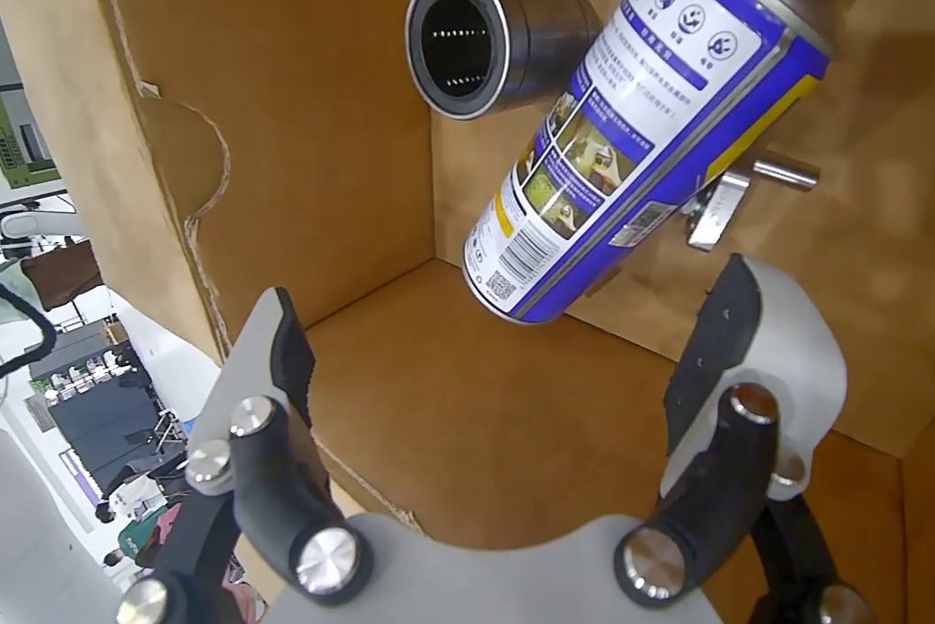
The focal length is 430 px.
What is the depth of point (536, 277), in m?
0.187
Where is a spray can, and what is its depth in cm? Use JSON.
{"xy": [723, 30], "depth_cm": 10.9}
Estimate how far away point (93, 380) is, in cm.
366.6
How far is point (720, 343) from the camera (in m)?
0.088
